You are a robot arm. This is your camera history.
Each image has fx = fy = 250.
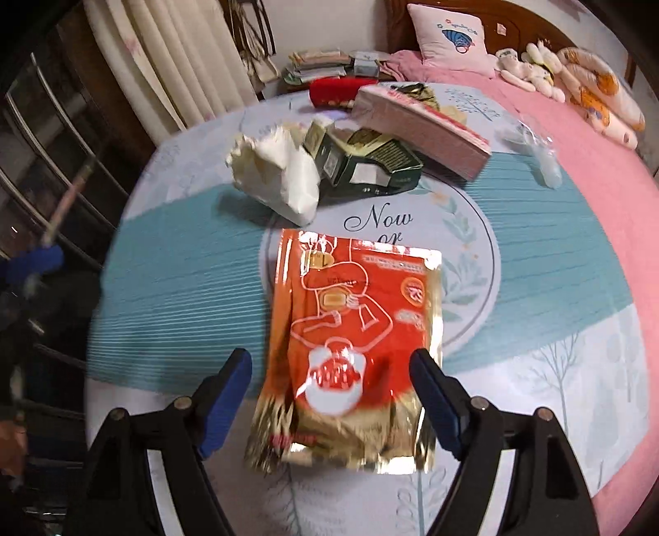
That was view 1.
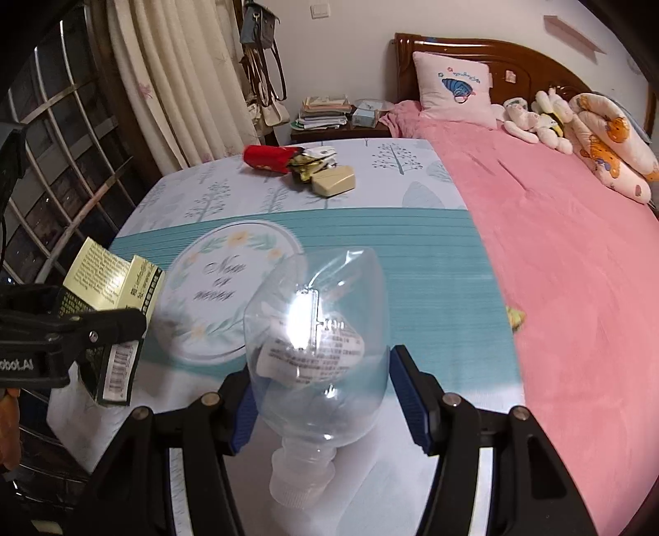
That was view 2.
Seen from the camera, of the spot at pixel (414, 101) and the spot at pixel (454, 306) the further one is the spot at pixel (414, 101).
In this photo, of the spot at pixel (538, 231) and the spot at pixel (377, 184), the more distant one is the spot at pixel (538, 231).
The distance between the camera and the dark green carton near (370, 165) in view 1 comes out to 18.8 cm.
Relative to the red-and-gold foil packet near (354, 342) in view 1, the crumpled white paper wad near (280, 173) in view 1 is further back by 2.7 cm.
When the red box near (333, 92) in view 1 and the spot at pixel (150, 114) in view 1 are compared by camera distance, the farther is the spot at pixel (150, 114) in view 1.
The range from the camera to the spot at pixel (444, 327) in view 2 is 20.8 cm.
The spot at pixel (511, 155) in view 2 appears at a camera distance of 64.2 cm.
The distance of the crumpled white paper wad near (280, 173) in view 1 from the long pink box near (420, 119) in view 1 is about 13.6 cm.
